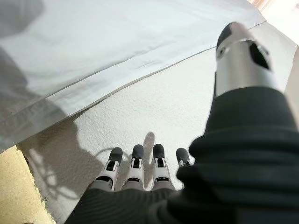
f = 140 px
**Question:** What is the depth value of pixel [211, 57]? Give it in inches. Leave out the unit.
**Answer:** 16.3

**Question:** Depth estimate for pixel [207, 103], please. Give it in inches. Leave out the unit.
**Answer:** 12.9

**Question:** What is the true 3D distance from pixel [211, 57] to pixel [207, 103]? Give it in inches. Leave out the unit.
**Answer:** 6.6

